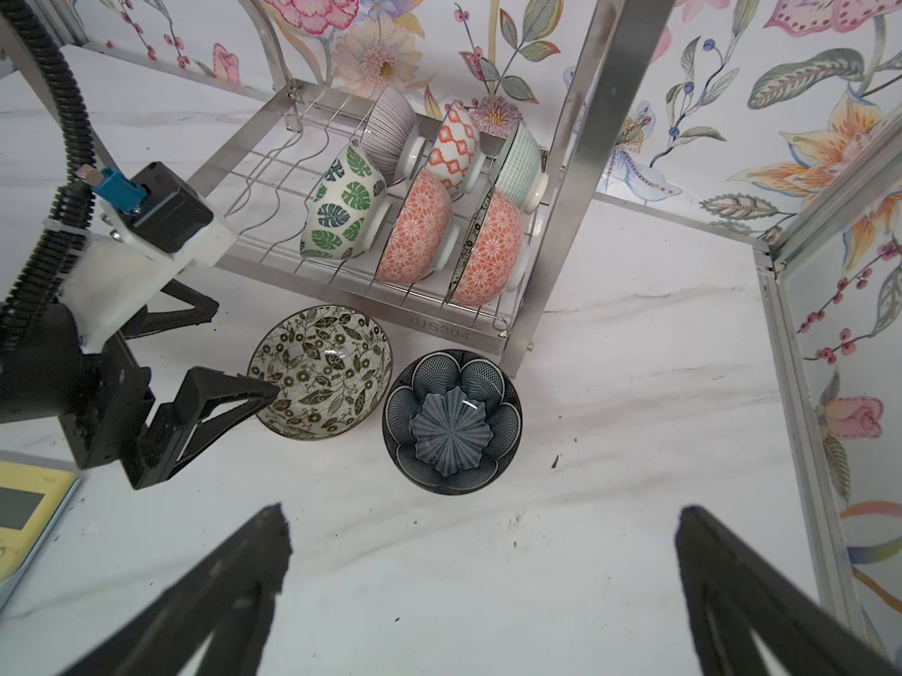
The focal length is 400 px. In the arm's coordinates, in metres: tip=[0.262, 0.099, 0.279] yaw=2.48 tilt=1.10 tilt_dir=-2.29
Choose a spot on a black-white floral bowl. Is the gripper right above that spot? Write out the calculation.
Black-white floral bowl: at (452, 407)
Going straight down, the gripper lands at: (434, 585)
Offset right in the image ≈ 0.007 m
Offset up in the image ≈ 0.129 m
Image right, in the arm's axes = (cos(yaw), sin(yaw)) = (cos(2.48), sin(2.48)) = (-0.789, 0.614)
Image up, in the arm's axes = (-sin(yaw), cos(yaw)) = (-0.614, -0.789)
Move = offset right × image right + offset up × image up = 0.007 × (-0.789, 0.614) + 0.129 × (-0.614, -0.789) = (-0.085, -0.097) m
Goal = tip + move = (0.262, 0.099) + (-0.085, -0.097) = (0.177, 0.002) m
Distance to move = √((-0.085)² + (-0.097)²) = 0.129 m
Lined up (within 0.02 m)? 0.129 ≥ 0.02, so no
